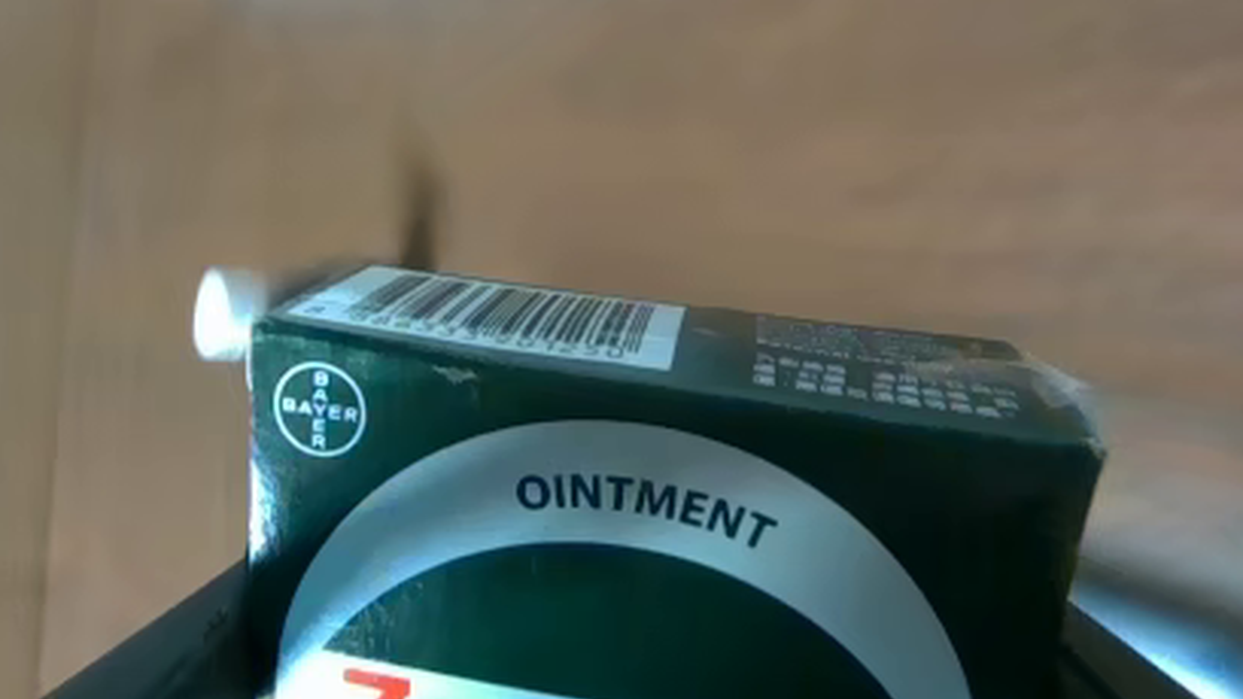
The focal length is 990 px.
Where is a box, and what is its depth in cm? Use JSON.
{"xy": [664, 539], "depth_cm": 7.2}
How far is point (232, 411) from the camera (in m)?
0.679
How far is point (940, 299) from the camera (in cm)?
32.5
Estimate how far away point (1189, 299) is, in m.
0.274
